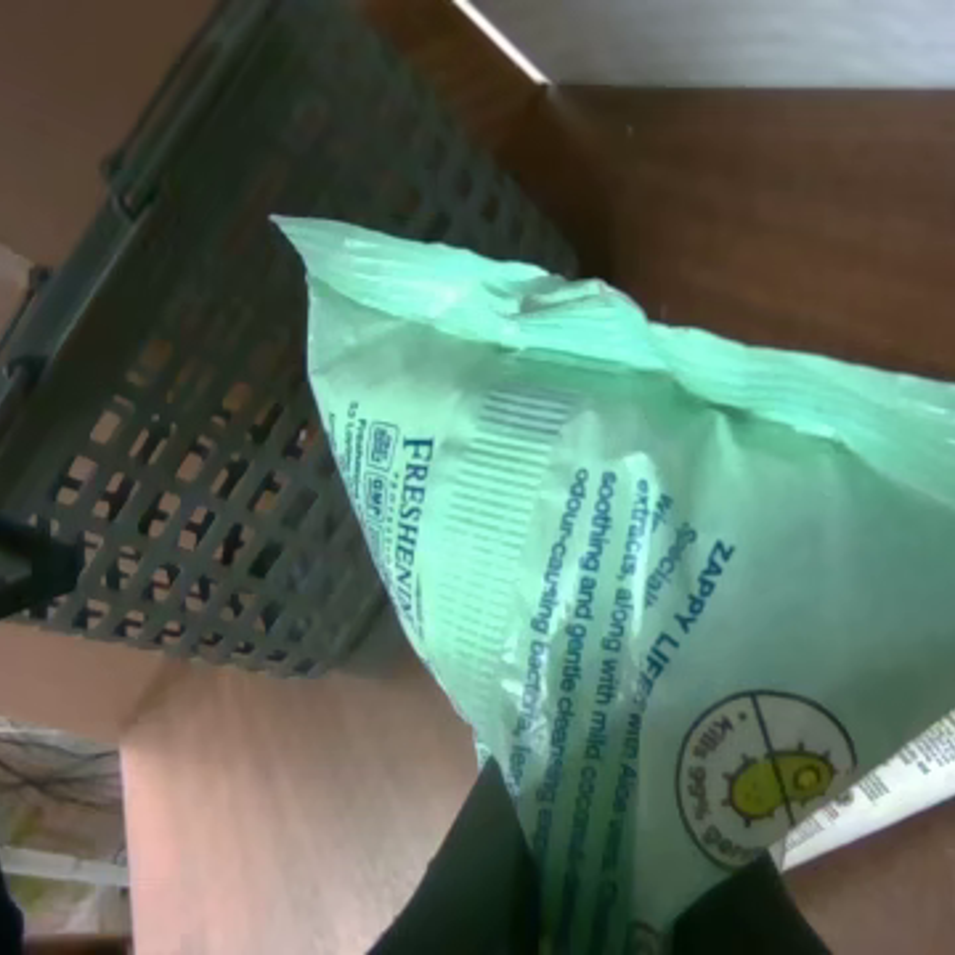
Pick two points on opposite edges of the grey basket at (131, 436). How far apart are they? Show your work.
Physical size ≈ 35.5 cm
Edge pixels: (97, 638), (430, 92)
Size in pixels = √((430 - 97)² + (638 - 92)²) = 640 px
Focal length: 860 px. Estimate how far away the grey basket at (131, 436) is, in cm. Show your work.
Distance from the camera = focal length × physical size / size in pixels = 860 × 35.5 / 640 = 47.7 cm
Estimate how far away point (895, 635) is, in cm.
7.1
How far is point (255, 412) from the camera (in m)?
0.473
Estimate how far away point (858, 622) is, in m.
0.070
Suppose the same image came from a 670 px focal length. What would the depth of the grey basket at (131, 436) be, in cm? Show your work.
Distance from the camera = focal length × physical size / size in pixels = 670 × 35.5 / 640 = 37.2 cm
